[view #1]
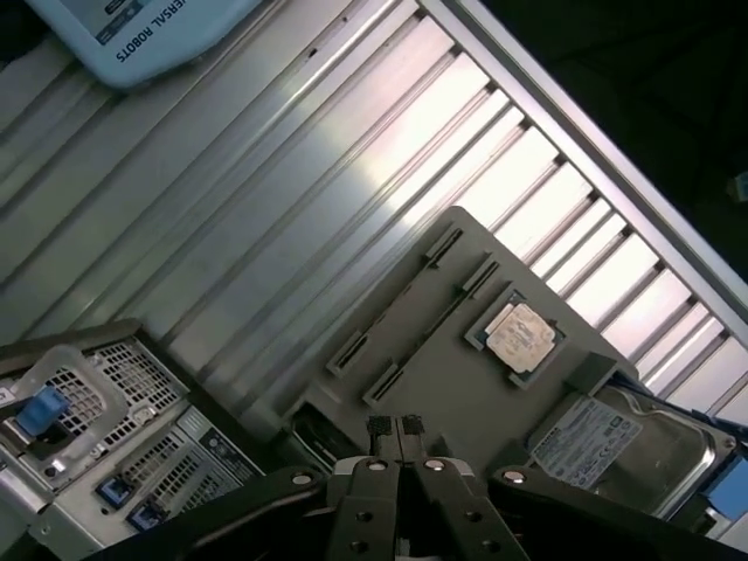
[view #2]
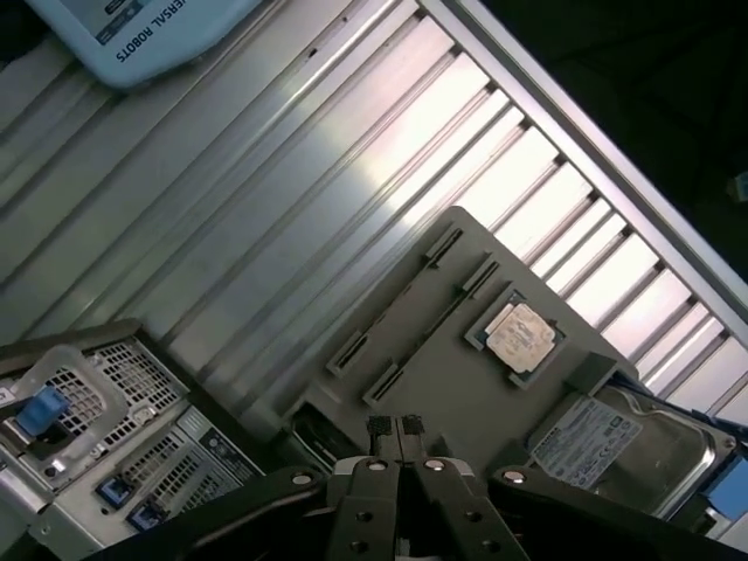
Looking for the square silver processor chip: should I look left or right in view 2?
Right

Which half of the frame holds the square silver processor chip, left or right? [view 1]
Right

